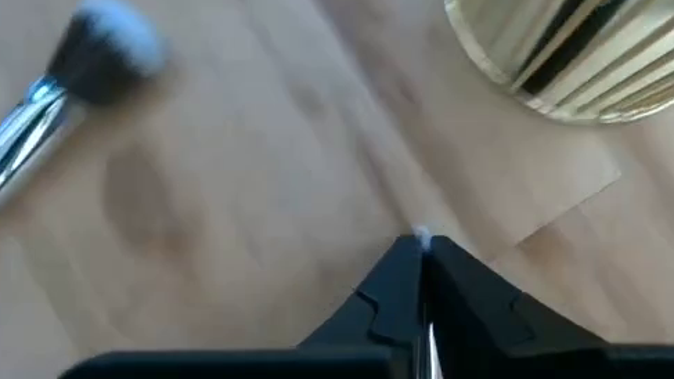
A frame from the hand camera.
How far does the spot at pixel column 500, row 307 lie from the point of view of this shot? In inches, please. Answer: 2.7 inches.
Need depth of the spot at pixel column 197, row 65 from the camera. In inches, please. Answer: 4.7 inches.
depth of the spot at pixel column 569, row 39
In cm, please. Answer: 8.9 centimeters.
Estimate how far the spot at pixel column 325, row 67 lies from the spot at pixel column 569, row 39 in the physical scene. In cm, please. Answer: 5.7 centimeters.
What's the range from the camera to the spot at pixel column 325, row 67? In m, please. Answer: 0.115 meters.
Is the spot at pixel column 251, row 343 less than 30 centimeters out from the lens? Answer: Yes.
